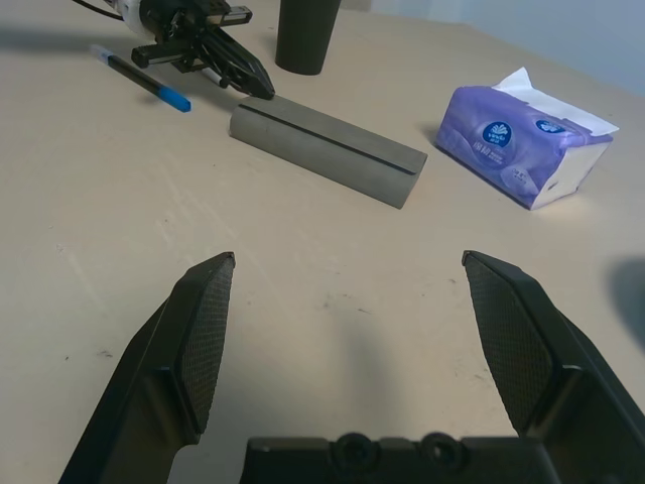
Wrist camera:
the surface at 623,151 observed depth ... 52.7 cm
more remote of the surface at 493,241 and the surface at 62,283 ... The surface at 493,241
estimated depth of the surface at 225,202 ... 27.2 cm
